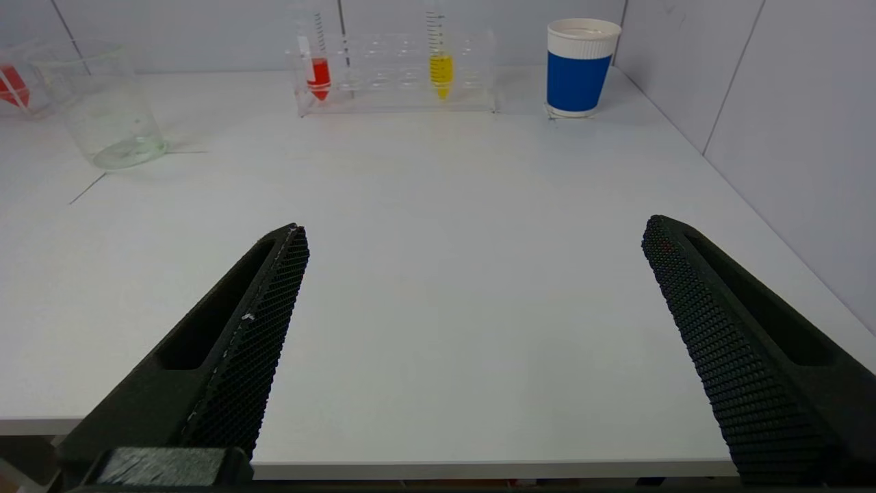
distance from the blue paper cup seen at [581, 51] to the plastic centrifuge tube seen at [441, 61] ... 15.2cm
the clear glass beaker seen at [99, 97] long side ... 13.4cm
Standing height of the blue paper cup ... 9.0cm
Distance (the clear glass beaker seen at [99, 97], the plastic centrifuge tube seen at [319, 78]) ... 21.5cm
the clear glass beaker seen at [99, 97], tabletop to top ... 10.4cm
